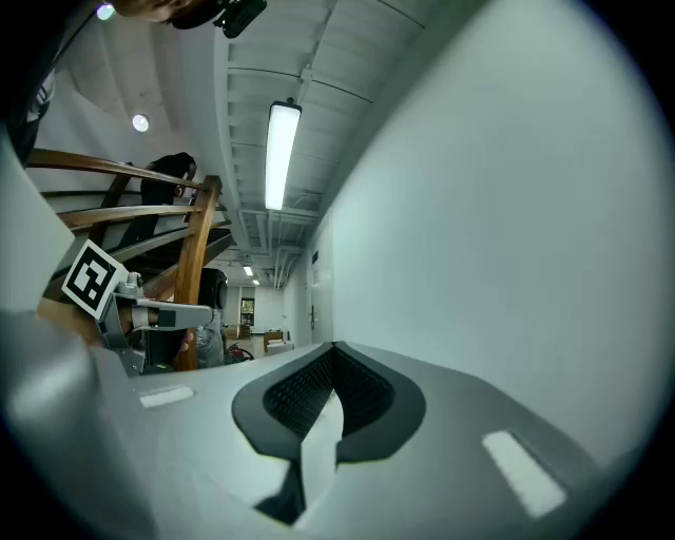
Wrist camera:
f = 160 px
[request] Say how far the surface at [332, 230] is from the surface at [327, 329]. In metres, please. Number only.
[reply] 0.96
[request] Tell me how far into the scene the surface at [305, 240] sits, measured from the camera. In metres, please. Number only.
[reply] 2.66
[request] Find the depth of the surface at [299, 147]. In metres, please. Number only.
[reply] 1.27
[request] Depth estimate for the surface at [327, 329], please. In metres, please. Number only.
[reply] 1.49
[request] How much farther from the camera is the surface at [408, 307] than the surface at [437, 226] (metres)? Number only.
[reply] 0.11
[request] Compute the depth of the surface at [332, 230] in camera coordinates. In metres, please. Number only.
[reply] 1.49
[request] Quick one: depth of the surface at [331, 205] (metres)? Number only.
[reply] 1.55
